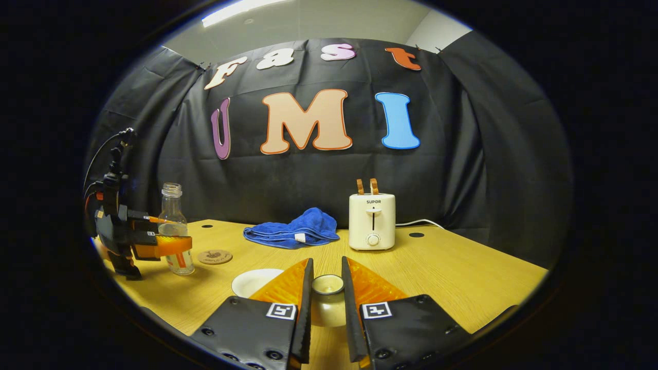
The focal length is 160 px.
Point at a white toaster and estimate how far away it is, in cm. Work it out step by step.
Location: (371, 206)
Edge pixels: (348, 221), (395, 221)
Size in the image = 395 - 348 = 47 px
Real size ≈ 13.3 cm
Distance from the camera = focal length × real size / size in the image = 160 × 13.3 / 47 = 45.3 cm
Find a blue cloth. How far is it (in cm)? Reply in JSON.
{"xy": [314, 225], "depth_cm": 57.7}
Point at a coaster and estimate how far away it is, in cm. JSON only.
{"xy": [213, 257], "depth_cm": 30.4}
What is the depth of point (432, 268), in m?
0.271
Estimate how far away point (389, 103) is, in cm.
62.4
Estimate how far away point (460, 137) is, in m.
0.546
